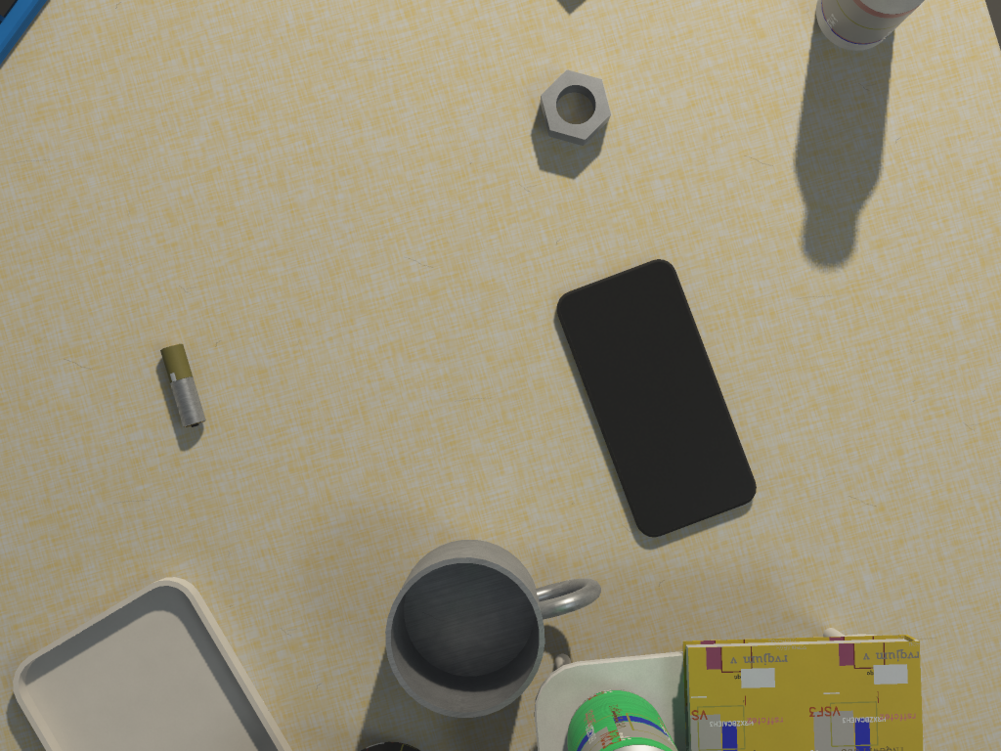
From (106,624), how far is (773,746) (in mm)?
410

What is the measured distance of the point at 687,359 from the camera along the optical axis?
86.6cm

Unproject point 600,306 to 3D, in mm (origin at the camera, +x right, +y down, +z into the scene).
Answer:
(62, -43, 867)

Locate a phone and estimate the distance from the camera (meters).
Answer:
(656,398), 0.865 meters

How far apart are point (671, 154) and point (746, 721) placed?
0.35 metres

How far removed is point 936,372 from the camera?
2.867 ft

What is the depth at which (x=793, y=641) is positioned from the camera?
0.76 meters

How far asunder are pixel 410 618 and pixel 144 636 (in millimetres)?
164

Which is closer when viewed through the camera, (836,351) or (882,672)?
(882,672)

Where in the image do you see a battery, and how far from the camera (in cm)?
(183, 385), 86.0 cm

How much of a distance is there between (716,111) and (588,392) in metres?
0.19

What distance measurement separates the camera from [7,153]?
2.879ft

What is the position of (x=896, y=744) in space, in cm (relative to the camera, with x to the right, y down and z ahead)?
(20.8, 19.4, 73.8)

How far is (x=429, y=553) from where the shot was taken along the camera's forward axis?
2.801 feet

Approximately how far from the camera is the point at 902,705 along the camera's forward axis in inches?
29.08

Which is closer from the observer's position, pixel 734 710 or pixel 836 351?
pixel 734 710

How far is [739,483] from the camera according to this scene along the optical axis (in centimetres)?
86.4

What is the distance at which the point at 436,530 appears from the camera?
87.2 cm
